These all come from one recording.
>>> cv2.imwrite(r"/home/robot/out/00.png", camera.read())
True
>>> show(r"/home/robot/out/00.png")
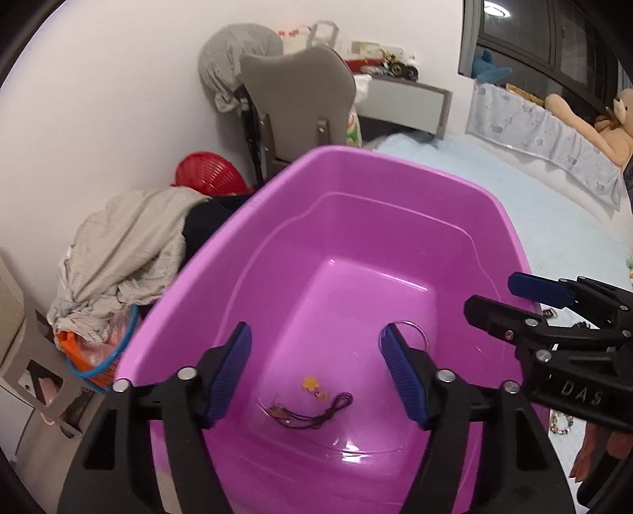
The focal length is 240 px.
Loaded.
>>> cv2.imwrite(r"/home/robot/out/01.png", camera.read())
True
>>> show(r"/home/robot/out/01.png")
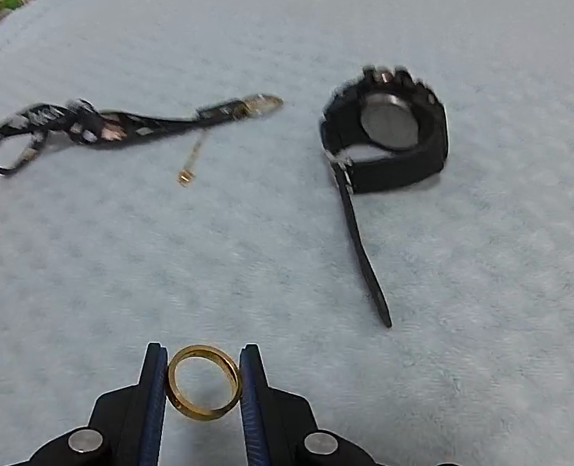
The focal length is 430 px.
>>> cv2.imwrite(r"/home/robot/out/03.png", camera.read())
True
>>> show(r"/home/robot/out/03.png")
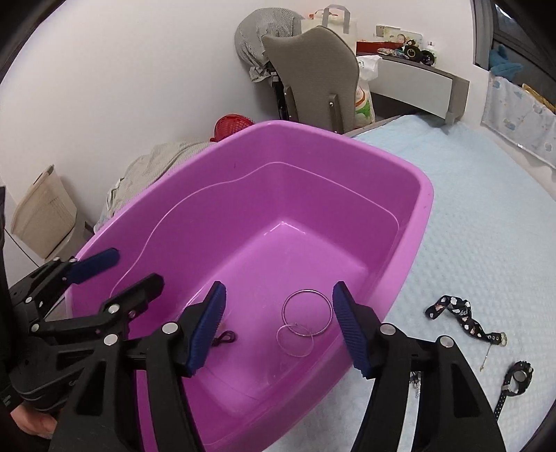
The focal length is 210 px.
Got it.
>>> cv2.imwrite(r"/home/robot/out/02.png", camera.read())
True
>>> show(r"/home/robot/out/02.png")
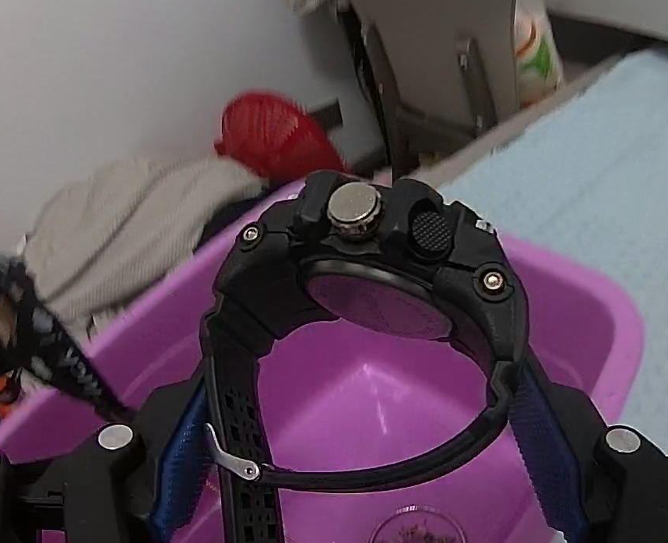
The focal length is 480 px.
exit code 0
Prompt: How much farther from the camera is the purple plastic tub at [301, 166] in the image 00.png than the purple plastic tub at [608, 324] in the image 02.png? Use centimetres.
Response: 4.6

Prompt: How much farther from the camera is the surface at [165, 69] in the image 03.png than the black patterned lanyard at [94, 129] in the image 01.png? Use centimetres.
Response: 42.5

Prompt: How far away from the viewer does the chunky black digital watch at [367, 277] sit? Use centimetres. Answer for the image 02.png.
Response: 9.2

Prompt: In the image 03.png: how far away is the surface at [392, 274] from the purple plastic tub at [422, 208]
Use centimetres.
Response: 7.5

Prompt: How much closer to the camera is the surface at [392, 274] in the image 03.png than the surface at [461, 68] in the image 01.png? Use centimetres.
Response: 17.3

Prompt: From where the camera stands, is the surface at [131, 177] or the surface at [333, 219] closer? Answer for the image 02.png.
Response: surface at [333, 219]

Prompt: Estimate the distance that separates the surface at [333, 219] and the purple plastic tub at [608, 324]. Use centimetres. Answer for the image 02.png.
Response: 17.5

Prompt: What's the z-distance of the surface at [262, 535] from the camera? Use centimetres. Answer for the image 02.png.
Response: 7.7

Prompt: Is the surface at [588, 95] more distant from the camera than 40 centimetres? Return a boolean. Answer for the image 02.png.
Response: True

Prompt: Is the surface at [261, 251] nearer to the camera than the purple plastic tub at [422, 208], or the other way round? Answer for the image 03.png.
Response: purple plastic tub at [422, 208]

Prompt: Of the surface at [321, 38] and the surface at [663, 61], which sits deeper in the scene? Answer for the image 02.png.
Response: surface at [321, 38]

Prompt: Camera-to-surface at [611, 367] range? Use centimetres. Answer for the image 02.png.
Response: 17.9

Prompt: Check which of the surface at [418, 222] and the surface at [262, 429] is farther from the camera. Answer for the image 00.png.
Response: surface at [418, 222]

